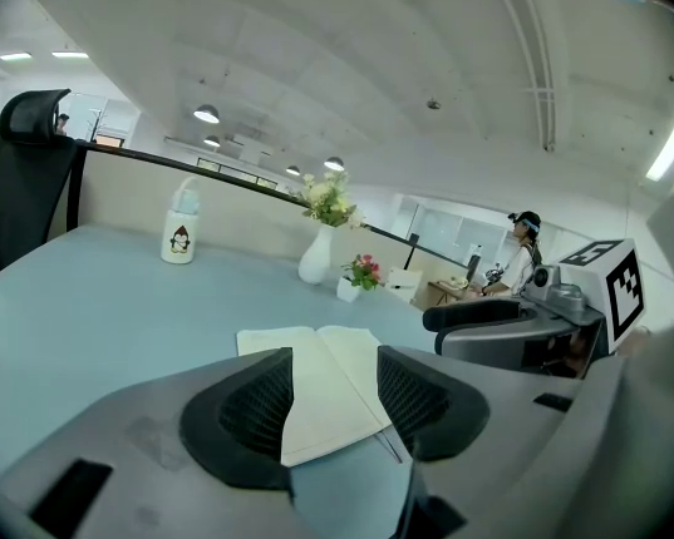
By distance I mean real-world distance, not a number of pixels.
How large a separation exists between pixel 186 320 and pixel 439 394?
1.132 ft

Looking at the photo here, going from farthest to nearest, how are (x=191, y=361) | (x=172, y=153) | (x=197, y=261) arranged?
(x=172, y=153)
(x=197, y=261)
(x=191, y=361)

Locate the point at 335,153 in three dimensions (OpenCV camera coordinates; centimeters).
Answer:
(-2.6, -338.9, 495.1)

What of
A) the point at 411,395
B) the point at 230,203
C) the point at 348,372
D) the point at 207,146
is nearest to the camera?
the point at 411,395

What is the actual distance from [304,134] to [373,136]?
6.366ft

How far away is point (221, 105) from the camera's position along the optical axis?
317.5cm

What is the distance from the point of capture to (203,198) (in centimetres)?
53.8

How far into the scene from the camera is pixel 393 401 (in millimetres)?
80

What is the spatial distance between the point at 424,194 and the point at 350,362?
13.519 feet

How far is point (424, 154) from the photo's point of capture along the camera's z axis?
349.1cm

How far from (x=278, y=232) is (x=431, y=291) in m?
1.62

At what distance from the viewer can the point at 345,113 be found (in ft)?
11.42

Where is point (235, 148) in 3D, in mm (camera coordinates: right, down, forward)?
(-3148, -3717, 4754)

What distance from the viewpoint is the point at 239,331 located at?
29.0cm

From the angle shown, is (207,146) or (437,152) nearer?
(437,152)

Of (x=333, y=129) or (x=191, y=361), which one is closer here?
(x=191, y=361)

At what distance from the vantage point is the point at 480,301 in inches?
6.34

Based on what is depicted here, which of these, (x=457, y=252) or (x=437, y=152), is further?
(x=457, y=252)

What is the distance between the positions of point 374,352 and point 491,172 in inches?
157.23

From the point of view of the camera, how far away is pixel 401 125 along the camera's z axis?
11.086 ft

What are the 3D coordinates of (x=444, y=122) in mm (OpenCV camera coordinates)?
(2101, -2797, 2750)

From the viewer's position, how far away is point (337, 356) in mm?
309

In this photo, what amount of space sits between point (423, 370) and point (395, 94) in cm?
418.0
